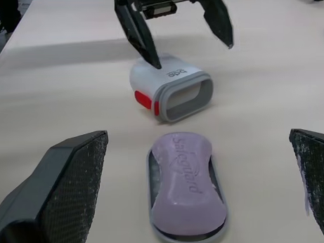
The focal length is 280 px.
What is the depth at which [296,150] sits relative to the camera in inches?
3.89

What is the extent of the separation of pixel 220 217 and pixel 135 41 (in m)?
0.174

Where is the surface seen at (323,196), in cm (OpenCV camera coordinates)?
(4.9, 2.3, 8.0)

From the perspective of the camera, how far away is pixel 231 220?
0.209 m

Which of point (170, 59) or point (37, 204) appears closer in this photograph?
point (37, 204)

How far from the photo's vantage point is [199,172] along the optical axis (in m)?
0.208

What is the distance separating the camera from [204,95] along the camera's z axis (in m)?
0.320

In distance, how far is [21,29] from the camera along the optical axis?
559 millimetres

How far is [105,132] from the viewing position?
0.346 ft

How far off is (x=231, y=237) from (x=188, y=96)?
0.526 ft

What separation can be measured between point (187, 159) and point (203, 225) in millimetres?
52

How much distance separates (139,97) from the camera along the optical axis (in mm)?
306

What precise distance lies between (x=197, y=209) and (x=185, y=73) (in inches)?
6.21

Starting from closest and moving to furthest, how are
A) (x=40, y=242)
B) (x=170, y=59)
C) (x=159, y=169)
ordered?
(x=40, y=242) → (x=159, y=169) → (x=170, y=59)

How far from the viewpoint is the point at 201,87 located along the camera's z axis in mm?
314

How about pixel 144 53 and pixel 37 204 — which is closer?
pixel 37 204

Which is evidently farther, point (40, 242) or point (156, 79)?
point (156, 79)

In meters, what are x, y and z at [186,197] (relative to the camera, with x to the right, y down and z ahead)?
(0.017, 0.052, 0.189)

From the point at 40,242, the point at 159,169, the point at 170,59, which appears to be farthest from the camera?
the point at 170,59

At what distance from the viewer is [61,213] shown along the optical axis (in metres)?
0.066

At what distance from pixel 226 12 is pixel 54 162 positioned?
26.5 cm

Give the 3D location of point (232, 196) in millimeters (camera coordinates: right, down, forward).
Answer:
(58, 61, 224)

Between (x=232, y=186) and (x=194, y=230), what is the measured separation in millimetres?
63
